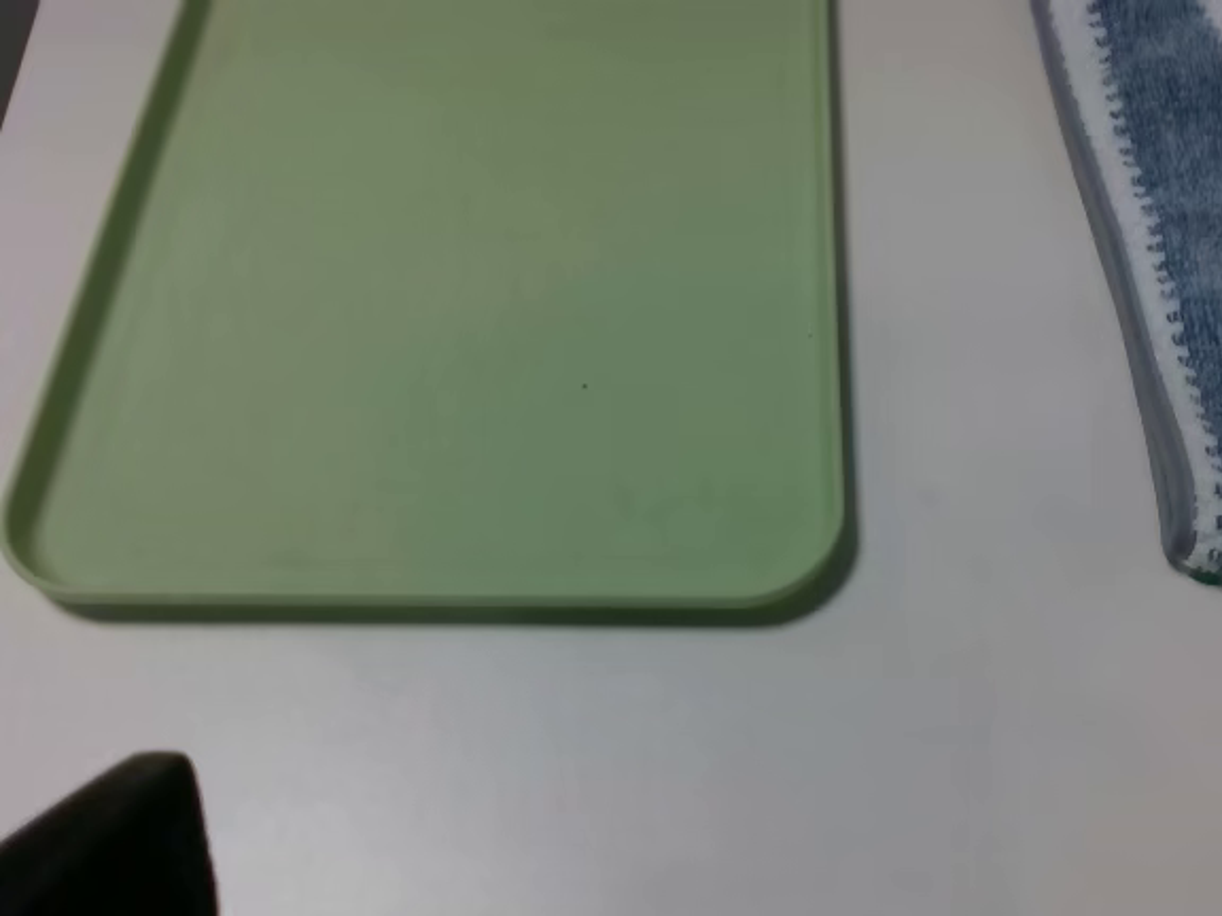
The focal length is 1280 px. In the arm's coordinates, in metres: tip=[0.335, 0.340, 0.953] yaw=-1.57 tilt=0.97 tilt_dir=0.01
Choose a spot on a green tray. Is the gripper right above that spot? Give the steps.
Green tray: pixel (455, 319)
Spot straight below the gripper: below the picture
Gap right in the picture ≈ -0.084 m
Gap up in the picture ≈ 0.253 m
Picture right, in the arm's axes = (cos(yaw), sin(yaw)) = (cos(-1.57), sin(-1.57)) = (0.001, -1.000)
Picture up, in the arm's axes = (-sin(yaw), cos(yaw)) = (1.000, 0.001)
Move = gap right · picture right + gap up · picture up = -0.084 · (0.001, -1.000) + 0.253 · (1.000, 0.001) = (0.253, 0.084) m
Goal = tip + move = (0.335, 0.340) + (0.253, 0.084) = (0.588, 0.424) m
Distance to move = √(0.253² + 0.084²) = 0.267 m
Lined up (within 0.02 m)? 0.267 ≥ 0.02, so no
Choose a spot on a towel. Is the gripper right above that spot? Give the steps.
Towel: pixel (1210, 111)
Spot straight below the gripper: below the picture
Gap right in the picture ≈ 0.188 m
Gap up in the picture ≈ 0.340 m
Picture right, in the arm's axes = (cos(yaw), sin(yaw)) = (cos(-1.57), sin(-1.57)) = (0.001, -1.000)
Picture up, in the arm's axes = (-sin(yaw), cos(yaw)) = (1.000, 0.001)
Move = gap right · picture right + gap up · picture up = 0.188 · (0.001, -1.000) + 0.340 · (1.000, 0.001) = (0.340, -0.188) m
Goal = tip + move = (0.335, 0.340) + (0.340, -0.188) = (0.675, 0.152) m
Distance to move = √(0.340² + (-0.188)²) = 0.389 m
Lined up (within 0.02 m)? 0.389 ≥ 0.02, so no
